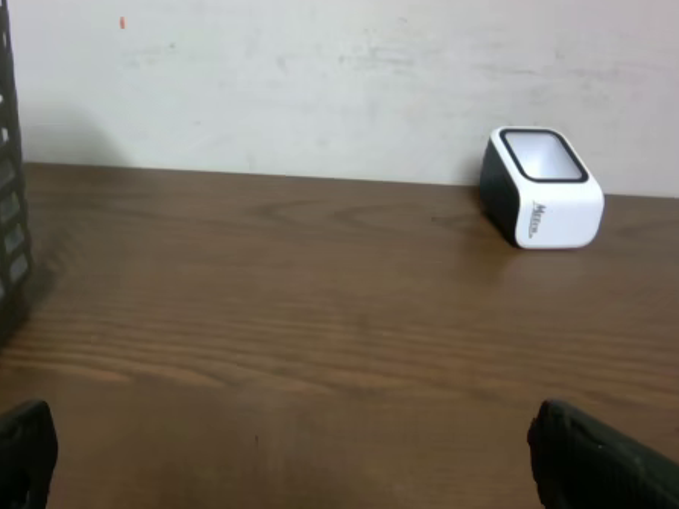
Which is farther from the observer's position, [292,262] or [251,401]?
[292,262]

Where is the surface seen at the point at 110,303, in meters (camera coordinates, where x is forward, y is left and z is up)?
(0.374, 0.182, -0.039)

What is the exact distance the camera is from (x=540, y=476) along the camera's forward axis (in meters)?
0.097

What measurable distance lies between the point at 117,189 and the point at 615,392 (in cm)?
50.8

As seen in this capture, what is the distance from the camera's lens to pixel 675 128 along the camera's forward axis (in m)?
0.614

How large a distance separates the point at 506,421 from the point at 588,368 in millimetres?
91

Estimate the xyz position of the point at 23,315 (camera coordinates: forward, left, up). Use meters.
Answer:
(0.348, 0.238, -0.046)

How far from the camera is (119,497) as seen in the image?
245mm

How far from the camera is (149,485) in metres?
0.253

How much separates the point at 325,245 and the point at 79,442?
0.910ft

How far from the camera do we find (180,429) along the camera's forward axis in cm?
28.4

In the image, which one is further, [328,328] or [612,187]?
[612,187]

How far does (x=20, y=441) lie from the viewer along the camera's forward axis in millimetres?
78

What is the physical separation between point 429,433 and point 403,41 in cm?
41.2

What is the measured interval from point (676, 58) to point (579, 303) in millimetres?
331

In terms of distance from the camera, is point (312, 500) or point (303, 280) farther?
point (303, 280)

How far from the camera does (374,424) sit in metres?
0.306

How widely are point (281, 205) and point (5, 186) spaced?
29.5 centimetres

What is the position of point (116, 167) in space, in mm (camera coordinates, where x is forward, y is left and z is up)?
(589, 279, 108)

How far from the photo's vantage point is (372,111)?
1.892ft

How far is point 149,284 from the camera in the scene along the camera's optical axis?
15.68 inches

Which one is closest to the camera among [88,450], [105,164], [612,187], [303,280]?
[88,450]

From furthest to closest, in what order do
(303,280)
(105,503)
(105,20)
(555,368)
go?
(105,20), (303,280), (555,368), (105,503)
